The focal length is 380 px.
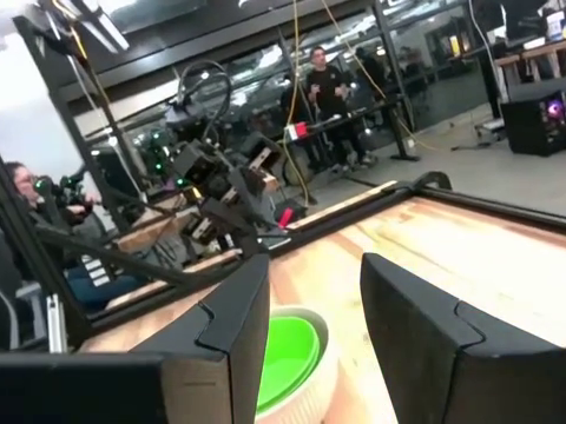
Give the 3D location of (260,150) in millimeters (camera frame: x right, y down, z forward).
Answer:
(-33, -90, 558)

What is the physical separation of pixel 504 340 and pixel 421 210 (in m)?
0.700

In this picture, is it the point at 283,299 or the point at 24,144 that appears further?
the point at 24,144

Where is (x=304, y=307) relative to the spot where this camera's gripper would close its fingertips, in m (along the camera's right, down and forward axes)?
(0.010, 0.075, 0.265)

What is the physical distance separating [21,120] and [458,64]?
4362 mm

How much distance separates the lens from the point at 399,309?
8.0 centimetres

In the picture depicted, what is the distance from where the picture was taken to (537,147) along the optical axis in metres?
2.997

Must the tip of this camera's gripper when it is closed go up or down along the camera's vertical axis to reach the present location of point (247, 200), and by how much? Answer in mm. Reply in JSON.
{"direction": "up", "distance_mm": 34}

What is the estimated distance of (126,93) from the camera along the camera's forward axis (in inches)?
142.74

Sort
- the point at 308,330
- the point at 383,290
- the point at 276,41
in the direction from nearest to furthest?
the point at 383,290, the point at 308,330, the point at 276,41

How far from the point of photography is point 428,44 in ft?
13.929

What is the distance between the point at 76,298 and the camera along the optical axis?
2.408 feet

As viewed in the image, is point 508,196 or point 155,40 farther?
point 155,40

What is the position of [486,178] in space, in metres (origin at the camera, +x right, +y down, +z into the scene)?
(1.589, -0.263, 2.973)

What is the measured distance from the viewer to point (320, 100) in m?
4.046

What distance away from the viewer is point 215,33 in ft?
12.378

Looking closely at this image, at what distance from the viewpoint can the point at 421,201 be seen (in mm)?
771

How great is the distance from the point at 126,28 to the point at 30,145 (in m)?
1.373

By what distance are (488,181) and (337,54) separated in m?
2.163

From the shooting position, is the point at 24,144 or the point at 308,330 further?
the point at 24,144

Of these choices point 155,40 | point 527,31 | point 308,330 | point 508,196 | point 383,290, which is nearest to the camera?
point 383,290

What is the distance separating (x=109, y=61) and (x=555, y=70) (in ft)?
12.933

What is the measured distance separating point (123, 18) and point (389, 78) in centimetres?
278.0

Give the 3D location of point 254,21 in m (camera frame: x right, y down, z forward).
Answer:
(-0.289, -1.913, 3.850)

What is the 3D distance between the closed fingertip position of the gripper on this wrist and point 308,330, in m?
0.263

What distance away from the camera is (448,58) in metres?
4.284

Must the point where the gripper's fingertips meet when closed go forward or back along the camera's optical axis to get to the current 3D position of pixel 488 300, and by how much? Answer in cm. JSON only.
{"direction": "forward", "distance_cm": 29.7}
